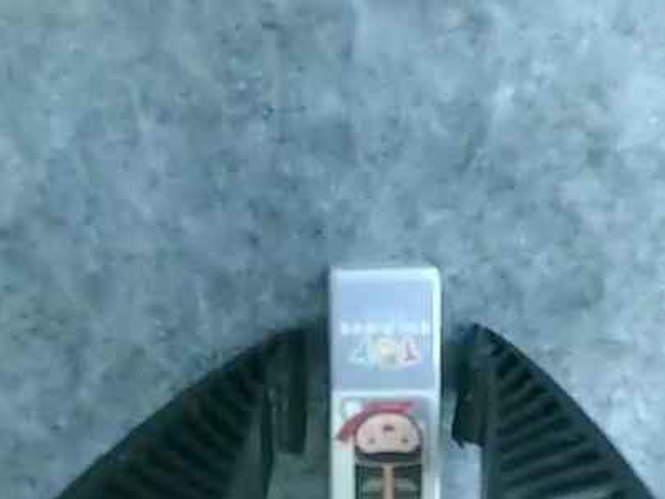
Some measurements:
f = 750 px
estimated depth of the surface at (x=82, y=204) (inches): 4.7
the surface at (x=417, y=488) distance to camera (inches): 4.3
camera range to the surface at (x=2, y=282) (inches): 4.7
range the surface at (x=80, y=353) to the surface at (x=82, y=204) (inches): 0.9
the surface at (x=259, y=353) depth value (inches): 4.5
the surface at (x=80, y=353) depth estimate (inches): 4.8
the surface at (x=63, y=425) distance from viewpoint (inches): 4.8
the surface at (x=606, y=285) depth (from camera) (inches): 4.7
